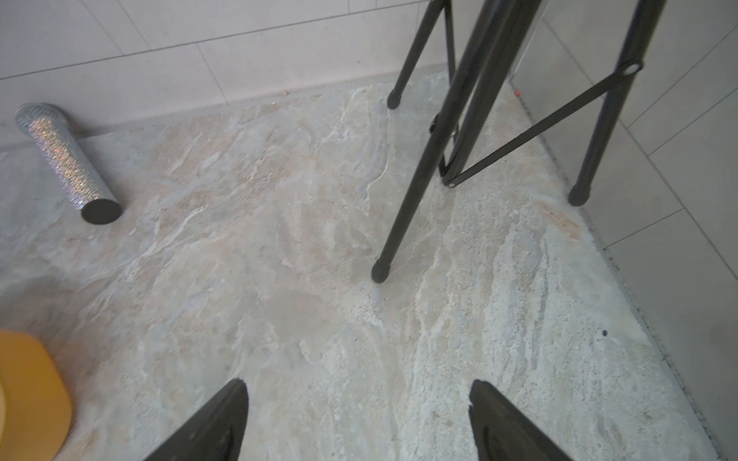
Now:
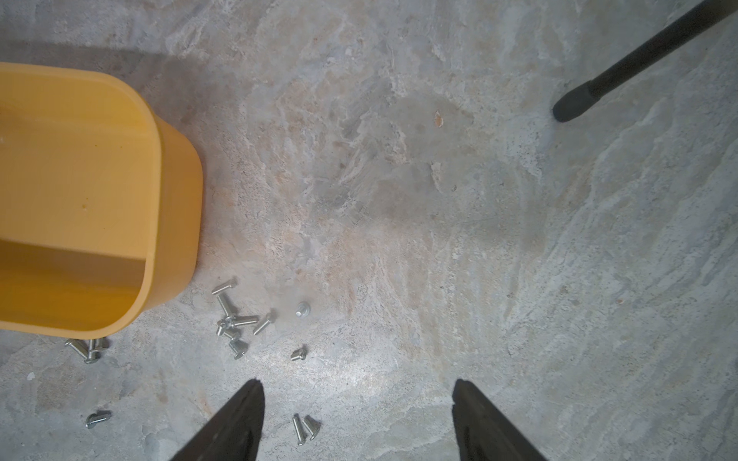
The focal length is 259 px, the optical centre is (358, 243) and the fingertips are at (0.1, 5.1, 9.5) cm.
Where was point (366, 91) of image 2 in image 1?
[239, 303]
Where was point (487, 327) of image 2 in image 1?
out of view
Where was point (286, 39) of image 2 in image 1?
[176, 285]
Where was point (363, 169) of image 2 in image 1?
[244, 365]
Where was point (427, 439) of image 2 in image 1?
out of view
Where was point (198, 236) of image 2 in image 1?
out of view
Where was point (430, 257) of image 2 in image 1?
[316, 426]
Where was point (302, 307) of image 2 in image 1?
out of view
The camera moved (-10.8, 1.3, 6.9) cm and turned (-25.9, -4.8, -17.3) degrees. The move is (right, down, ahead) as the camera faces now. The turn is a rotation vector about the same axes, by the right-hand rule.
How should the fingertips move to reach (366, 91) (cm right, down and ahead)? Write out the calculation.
Same point in image 1: (239, 303)
Lens distortion: small
Without the rotation = (239, 303) rotated by (25.9, 4.8, 17.3) degrees = (267, 150)
Shift in x = 267 − 366 = -99 px
Pixels from centre = 267 − 358 = -91 px
Depth = (focal length × move right − pixels from centre × move ahead) / shift = (259 × (-10.8) − (-91) × 6.9) / (-99) = (-2797.2 − (-627.9)) / (-99) = -2169.3 / (-99) = 21.9 cm
Right of the camera ≈ 0.7 cm
Down from the camera ≈ -12.0 cm
Offset = (right, down, depth) − fingertips = (0.7, -12.0, 21.9) − (0.1, 5.1, 9.5) = (0.6, -17.1, 12.4) cm
Between the fingers? no
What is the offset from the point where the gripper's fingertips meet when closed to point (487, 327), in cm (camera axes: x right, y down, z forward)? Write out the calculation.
Same point in image 1: out of view, so can't triangulate
Depth by eye ≈ 22.1 cm
Right of the camera ≈ 11.1 cm
Down from the camera ≈ 6.7 cm
Offset = (right, down, depth) − fingertips = (11.1, 6.7, 22.1) − (0.1, 5.1, 9.5) = (11.0, 1.6, 12.6) cm
Between the fingers? no
